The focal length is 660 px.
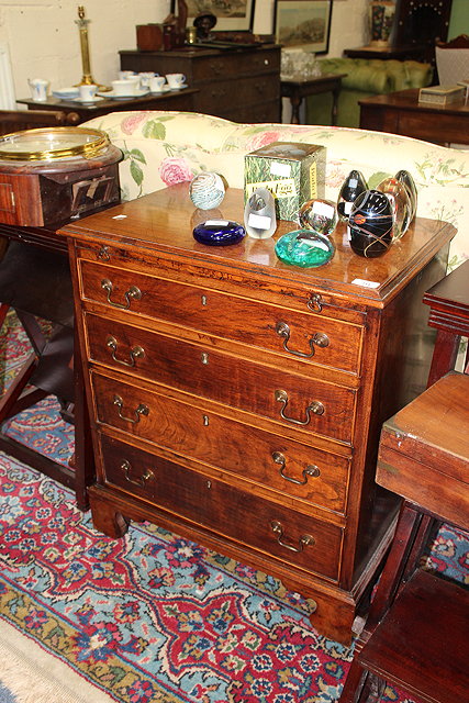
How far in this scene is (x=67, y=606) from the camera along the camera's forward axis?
6.12 ft

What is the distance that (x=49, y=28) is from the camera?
13.0ft

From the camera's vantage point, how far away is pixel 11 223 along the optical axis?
1878 millimetres

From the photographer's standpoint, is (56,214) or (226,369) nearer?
(226,369)

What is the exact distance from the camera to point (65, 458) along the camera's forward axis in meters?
2.48

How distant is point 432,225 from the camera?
1.62 m

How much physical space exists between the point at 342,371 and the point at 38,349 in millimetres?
1471

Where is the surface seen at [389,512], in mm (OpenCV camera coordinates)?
(423, 440, 1812)

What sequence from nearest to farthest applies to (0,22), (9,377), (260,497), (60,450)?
(260,497)
(60,450)
(9,377)
(0,22)

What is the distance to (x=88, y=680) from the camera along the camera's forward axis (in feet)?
5.43

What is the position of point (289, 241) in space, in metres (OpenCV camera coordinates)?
(0.12, -0.23, 1.40)

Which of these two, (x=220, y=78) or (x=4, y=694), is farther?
(x=220, y=78)

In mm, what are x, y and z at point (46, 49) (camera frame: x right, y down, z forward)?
(-1131, -1816, 3996)

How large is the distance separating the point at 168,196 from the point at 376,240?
2.41ft

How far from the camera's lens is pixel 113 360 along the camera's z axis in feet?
5.99

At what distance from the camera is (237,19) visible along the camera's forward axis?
5.45 meters

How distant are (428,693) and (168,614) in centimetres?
78

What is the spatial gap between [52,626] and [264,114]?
4067 millimetres

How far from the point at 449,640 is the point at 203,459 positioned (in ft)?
2.37

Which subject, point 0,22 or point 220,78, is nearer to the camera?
point 0,22

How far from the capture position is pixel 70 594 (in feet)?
6.25

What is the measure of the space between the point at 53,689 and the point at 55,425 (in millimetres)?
1212

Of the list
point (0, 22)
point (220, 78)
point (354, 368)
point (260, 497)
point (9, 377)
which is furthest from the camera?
point (220, 78)
